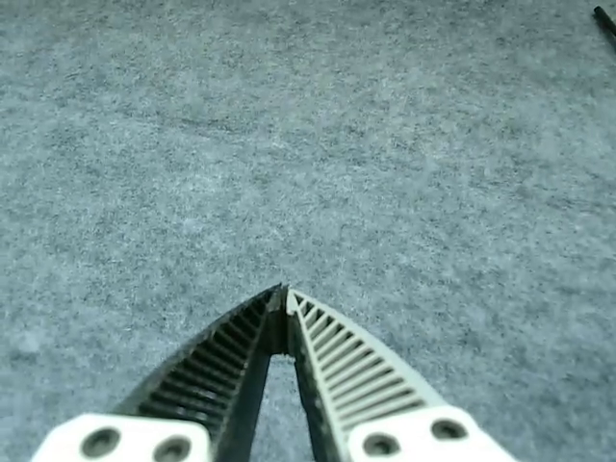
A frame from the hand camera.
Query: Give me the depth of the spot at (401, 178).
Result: Around 0.193 metres
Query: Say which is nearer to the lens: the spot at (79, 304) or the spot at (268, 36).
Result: The spot at (79, 304)
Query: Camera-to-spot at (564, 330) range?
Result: Around 0.161 metres
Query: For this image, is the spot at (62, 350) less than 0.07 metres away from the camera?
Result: No
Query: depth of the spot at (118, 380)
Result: Around 0.165 metres
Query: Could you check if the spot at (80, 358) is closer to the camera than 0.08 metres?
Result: No
